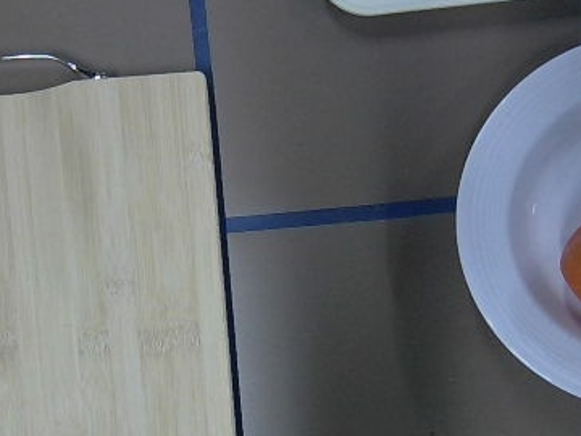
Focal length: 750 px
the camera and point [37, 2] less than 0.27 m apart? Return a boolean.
False

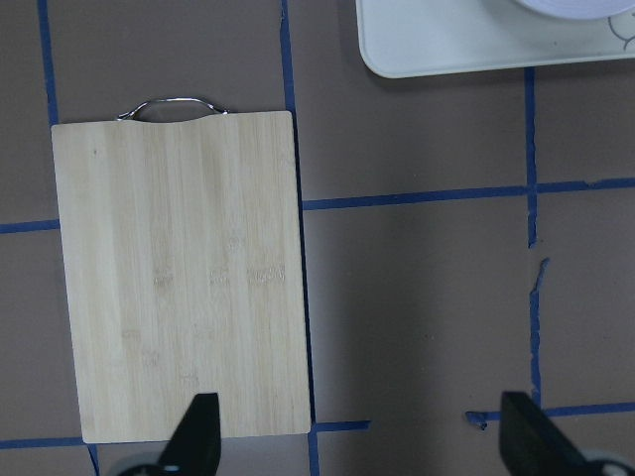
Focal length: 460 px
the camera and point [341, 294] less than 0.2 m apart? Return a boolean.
False

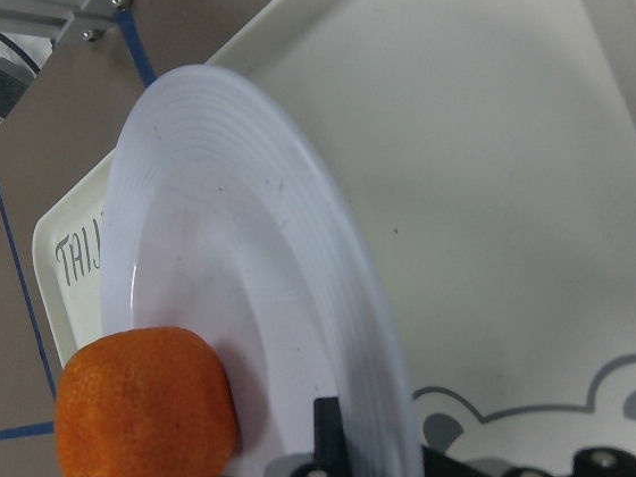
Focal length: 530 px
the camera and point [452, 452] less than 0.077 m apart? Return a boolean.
False

